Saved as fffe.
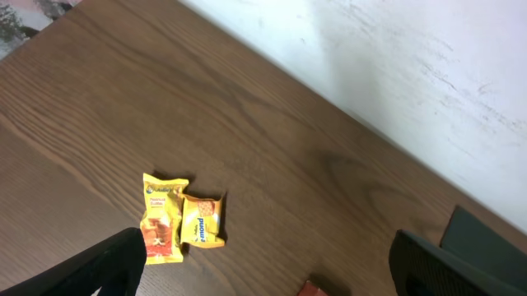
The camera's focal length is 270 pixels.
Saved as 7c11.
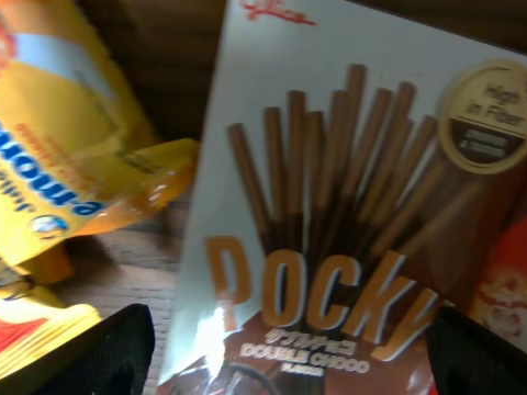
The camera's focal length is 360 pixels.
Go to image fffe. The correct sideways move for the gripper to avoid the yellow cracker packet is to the right.
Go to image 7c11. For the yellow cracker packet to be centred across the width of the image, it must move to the right.
